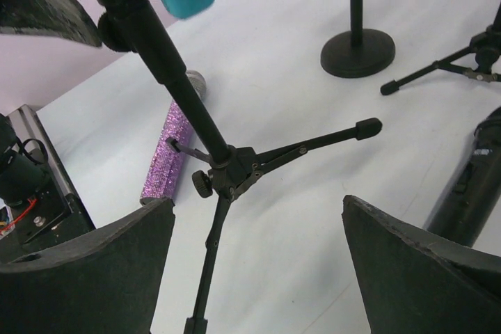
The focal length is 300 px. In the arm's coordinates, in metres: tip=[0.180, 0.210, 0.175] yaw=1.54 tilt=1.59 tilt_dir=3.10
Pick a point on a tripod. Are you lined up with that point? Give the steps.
Tripod: at (492, 44)
Where the gripper would land if lowered vertically: (306, 301)
Error right in the image ≈ 0.234 m
Error up in the image ≈ 0.221 m
Image right, in the arm's axes = (cos(yaw), sin(yaw)) = (cos(1.54), sin(1.54)) = (0.031, 1.000)
Image up, in the arm's axes = (-sin(yaw), cos(yaw)) = (-1.000, 0.031)
Move = error right × image right + error up × image up = 0.234 × (0.031, 1.000) + 0.221 × (-1.000, 0.031) = (-0.214, 0.241) m
Goal = tip + move = (0.180, 0.210) + (-0.214, 0.241) = (-0.034, 0.451) m
Length of the move = √((-0.214)² + 0.241²) = 0.322 m
Lined up (within 0.02 m)? 0.322 ≥ 0.02, so no
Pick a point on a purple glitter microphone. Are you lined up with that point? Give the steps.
Purple glitter microphone: at (161, 180)
Where the gripper would land if lowered vertically: (306, 301)
Error right in the image ≈ -0.157 m
Error up in the image ≈ 0.141 m
Image right, in the arm's axes = (cos(yaw), sin(yaw)) = (cos(1.54), sin(1.54)) = (0.031, 1.000)
Image up, in the arm's axes = (-sin(yaw), cos(yaw)) = (-1.000, 0.031)
Move = error right × image right + error up × image up = -0.157 × (0.031, 1.000) + 0.141 × (-1.000, 0.031) = (-0.146, -0.153) m
Goal = tip + move = (0.180, 0.210) + (-0.146, -0.153) = (0.034, 0.057) m
Length of the move = √((-0.146)² + (-0.153)²) = 0.211 m
Lined up (within 0.02 m)? 0.211 ≥ 0.02, so no
